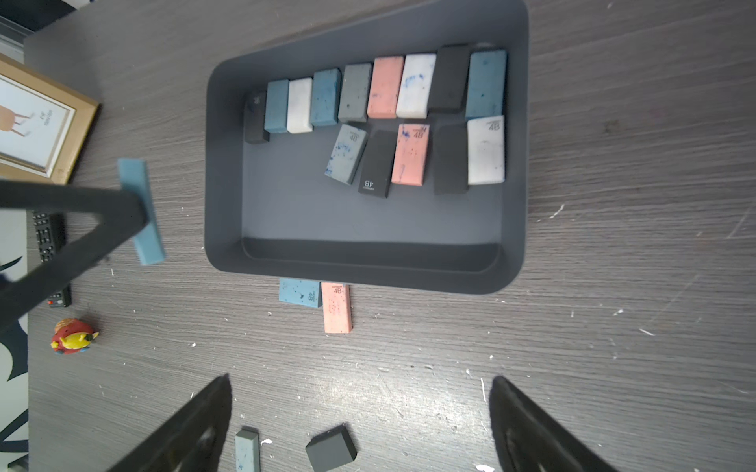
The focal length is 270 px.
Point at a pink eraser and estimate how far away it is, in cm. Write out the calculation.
Position in the image: (413, 133)
Edge pixels: (395, 152), (425, 156)
Span in the image = sqrt((425 - 395)^2 + (156 - 152)^2) = 30 px
Real span ≈ 2.4 cm
Distance from the camera = focal length * real span / span in the image = 270 * 2.4 / 30 = 21.6 cm
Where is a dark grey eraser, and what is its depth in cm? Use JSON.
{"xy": [332, 451], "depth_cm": 24.0}
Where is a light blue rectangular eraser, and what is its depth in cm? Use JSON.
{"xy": [300, 292], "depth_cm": 25.2}
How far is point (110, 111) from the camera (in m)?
0.37
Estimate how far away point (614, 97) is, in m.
0.18
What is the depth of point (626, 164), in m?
0.18
